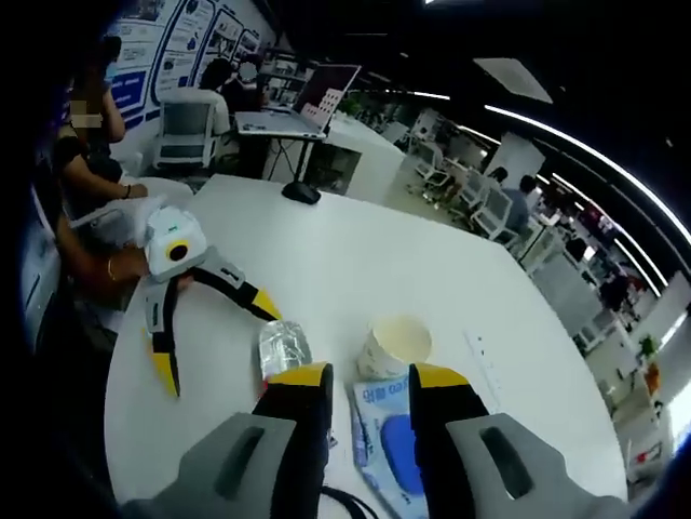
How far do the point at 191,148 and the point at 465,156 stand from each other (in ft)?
16.465

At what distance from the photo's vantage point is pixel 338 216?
0.563 meters

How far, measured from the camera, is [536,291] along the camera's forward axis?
760 mm

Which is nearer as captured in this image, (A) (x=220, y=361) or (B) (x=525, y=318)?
(A) (x=220, y=361)

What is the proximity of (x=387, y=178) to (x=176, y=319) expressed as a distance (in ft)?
6.986

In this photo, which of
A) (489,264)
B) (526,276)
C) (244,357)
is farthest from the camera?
(526,276)

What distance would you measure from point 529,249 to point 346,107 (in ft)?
11.534

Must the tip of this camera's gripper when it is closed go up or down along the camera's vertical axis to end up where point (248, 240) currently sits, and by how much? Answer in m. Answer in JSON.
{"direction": "up", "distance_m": 0.096}

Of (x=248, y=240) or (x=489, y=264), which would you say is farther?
(x=489, y=264)

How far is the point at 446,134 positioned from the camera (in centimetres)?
449.3

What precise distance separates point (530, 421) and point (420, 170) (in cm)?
441.9

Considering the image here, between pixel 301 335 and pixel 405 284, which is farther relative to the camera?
pixel 405 284

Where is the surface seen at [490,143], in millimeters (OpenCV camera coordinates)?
(2710, -2602, 3967)

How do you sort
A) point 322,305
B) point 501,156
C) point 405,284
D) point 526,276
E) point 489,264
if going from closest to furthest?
point 322,305, point 405,284, point 489,264, point 526,276, point 501,156

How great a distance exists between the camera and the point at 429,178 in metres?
4.026

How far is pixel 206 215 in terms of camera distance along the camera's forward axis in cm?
38.0

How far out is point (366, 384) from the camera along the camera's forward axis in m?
0.247

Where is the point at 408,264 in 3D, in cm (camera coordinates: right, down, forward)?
(9.7, 0.4, 51.9)

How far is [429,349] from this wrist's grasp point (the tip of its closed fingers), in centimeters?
13.3

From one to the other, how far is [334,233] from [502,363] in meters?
0.462

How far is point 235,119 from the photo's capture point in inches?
21.35

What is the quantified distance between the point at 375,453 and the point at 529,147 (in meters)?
5.286

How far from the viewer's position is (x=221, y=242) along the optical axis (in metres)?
0.348

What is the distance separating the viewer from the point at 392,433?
0.687 feet

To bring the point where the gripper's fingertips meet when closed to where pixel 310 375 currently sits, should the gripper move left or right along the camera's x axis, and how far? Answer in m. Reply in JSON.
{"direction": "left", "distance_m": 0.034}

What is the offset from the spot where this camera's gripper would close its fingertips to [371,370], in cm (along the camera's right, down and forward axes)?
(-0.4, 7.3, 12.6)

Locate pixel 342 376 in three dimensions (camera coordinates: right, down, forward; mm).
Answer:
(-29, 144, 264)
